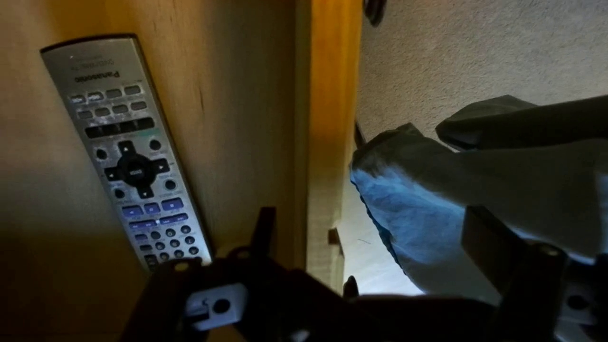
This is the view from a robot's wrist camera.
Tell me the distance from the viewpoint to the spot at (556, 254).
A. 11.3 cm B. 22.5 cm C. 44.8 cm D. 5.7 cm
A

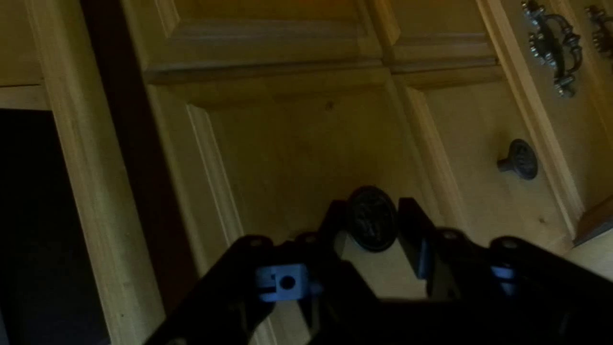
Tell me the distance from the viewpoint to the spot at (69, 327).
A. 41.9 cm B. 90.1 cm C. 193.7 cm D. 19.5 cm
D

